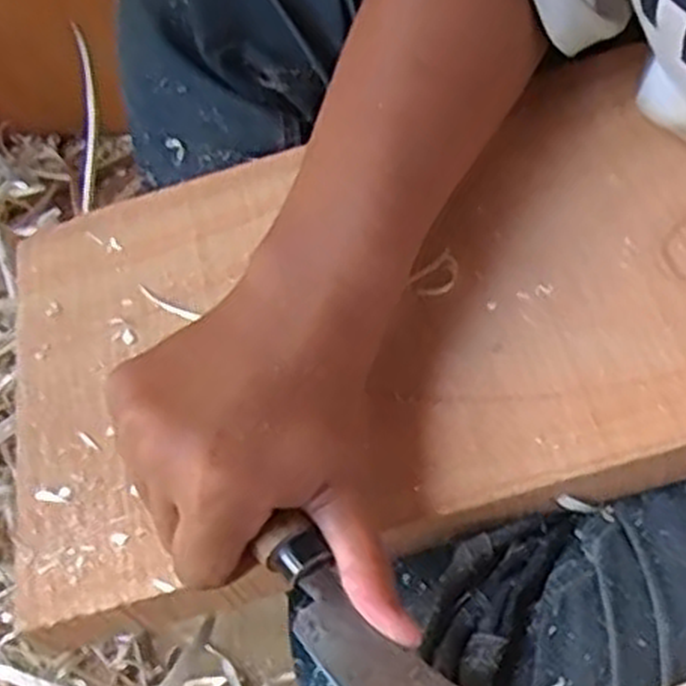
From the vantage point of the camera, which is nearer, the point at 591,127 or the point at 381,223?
the point at 381,223

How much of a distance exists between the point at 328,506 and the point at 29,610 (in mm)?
127

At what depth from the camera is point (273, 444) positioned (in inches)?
11.38

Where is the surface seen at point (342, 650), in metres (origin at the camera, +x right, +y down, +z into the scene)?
(0.000, 0.092, 0.271)

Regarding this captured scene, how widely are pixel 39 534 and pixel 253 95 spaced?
0.744 ft

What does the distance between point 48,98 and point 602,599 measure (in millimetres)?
483

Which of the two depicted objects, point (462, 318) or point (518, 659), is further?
point (462, 318)

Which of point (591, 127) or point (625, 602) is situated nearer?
point (625, 602)

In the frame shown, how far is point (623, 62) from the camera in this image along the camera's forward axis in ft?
1.399

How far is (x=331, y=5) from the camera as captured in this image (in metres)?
0.451

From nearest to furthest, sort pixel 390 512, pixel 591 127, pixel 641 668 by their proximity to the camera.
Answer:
pixel 641 668 < pixel 390 512 < pixel 591 127

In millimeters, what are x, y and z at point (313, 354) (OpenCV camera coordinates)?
(-10, 4, 310)

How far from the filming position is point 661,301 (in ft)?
1.164

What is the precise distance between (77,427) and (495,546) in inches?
6.99

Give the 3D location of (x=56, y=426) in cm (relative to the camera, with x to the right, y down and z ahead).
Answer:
(-11.9, 3.5, 38.0)

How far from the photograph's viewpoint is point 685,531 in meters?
0.318

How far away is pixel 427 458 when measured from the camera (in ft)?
1.104

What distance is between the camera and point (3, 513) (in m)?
0.502

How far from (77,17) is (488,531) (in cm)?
41.6

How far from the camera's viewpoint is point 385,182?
33.7 centimetres

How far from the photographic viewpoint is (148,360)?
12.67 inches

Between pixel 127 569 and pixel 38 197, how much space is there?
0.349 metres

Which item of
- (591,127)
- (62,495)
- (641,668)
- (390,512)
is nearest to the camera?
(641,668)
